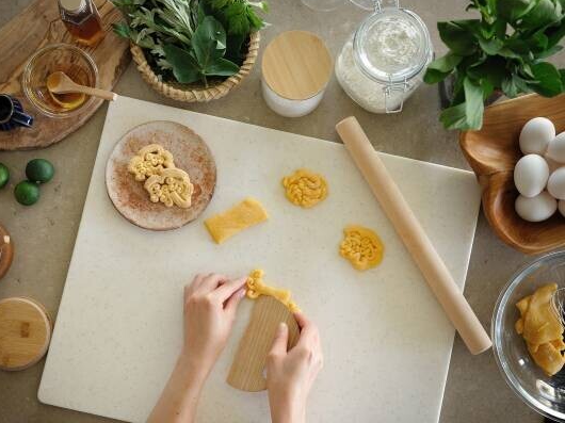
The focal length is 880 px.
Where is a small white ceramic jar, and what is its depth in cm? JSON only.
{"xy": [295, 72], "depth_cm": 124.6}
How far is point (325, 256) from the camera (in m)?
1.303
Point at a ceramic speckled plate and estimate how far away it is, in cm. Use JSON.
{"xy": [182, 159], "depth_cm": 130.3}
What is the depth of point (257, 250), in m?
1.301
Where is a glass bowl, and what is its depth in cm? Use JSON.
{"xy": [54, 64], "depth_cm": 129.2}
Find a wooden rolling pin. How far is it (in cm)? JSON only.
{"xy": [413, 237], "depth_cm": 126.8}
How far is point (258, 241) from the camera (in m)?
1.303
